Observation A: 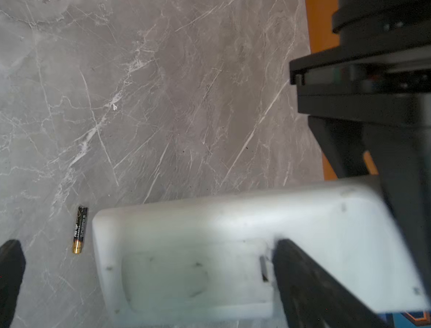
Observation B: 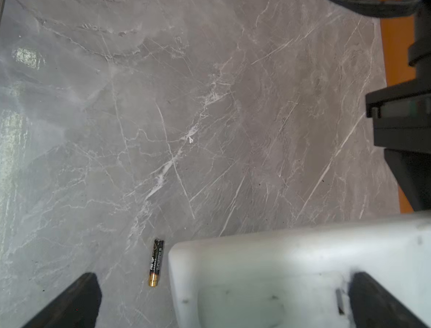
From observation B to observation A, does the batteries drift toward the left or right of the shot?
left

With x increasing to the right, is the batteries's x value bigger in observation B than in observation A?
yes

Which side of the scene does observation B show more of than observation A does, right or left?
left

